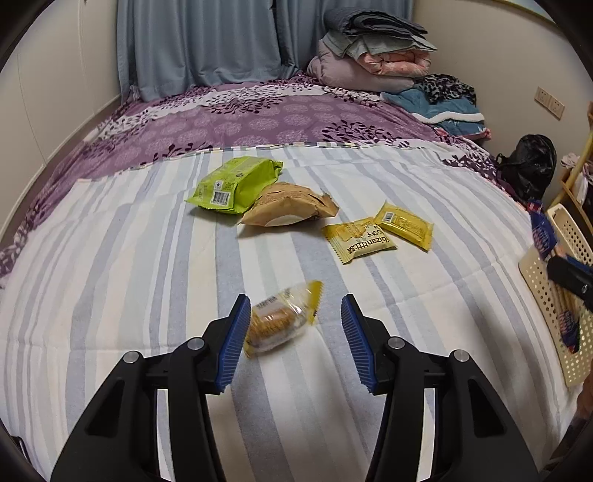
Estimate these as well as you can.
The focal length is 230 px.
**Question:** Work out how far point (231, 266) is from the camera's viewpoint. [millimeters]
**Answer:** about 225 mm

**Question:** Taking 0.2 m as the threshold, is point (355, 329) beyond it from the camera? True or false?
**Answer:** false

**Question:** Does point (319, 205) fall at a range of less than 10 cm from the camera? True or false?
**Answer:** false

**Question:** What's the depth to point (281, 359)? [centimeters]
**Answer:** about 16.4 cm

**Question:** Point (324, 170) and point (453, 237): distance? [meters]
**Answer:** about 0.238 m

